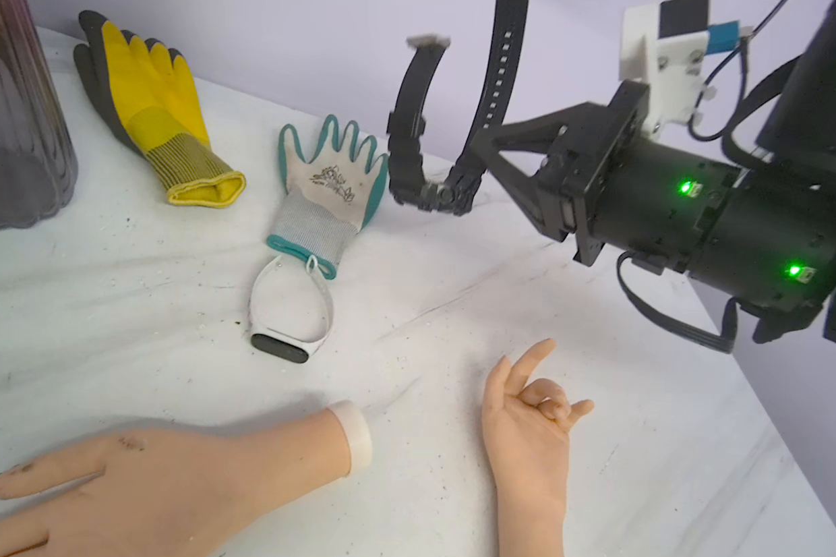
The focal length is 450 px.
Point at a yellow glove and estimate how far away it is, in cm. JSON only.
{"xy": [137, 79], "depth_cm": 40.7}
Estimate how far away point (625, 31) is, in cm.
27.5
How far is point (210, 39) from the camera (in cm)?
50.2
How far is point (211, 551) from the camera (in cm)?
26.3
